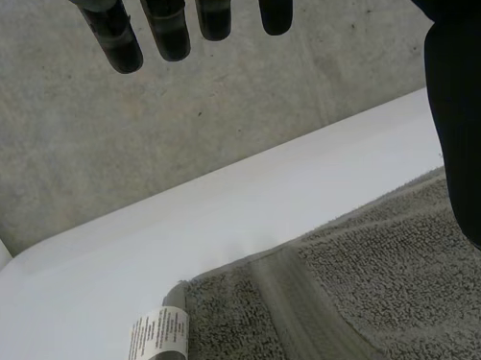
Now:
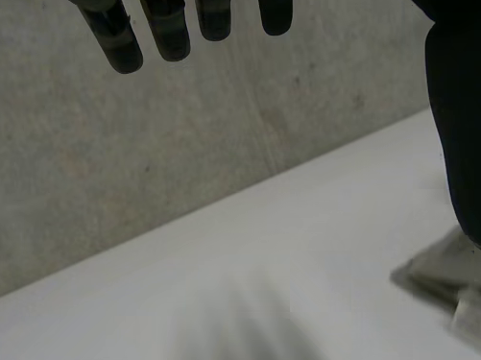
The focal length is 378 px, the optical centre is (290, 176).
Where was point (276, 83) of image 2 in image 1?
[330, 28]
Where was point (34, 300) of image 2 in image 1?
[94, 235]
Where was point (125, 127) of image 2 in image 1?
[179, 69]
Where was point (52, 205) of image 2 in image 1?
[109, 146]
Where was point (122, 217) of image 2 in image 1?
[174, 161]
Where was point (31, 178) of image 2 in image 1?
[89, 117]
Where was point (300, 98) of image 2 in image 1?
[355, 46]
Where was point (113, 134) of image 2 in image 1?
[168, 77]
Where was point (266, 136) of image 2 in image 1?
[318, 85]
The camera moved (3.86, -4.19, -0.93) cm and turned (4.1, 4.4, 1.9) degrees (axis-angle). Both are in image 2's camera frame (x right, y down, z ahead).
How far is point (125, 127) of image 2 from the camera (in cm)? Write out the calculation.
Match in image 1: (179, 69)
Lens distortion: small
Without the rotation = (179, 69) rotated by (-4.1, -4.4, -1.9) degrees = (146, 100)
Disparity in y = 100 - 127 = -27 px
Pixels from centre = 100 - 176 = -76 px
Depth = (focal length * move down - pixels from centre * move ahead) / disparity = (378 * (-4.19) - (-76) * (-0.93)) / (-27) = (-1583.82 - 70.68) / (-27) = -1654.5 / (-27) = 61.3 cm
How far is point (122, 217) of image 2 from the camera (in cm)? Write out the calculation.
Match in image 1: (174, 161)
Lens distortion: small
Without the rotation = (174, 161) rotated by (-4.1, -4.4, -1.9) degrees = (141, 192)
Disparity in y = 192 - 217 = -25 px
Pixels from centre = 192 - 176 = 16 px
Depth = (focal length * move down - pixels from centre * move ahead) / disparity = (378 * (-4.19) - 16 * (-0.93)) / (-25) = (-1583.82 - (-14.88)) / (-25) = -1568.94 / (-25) = 62.8 cm
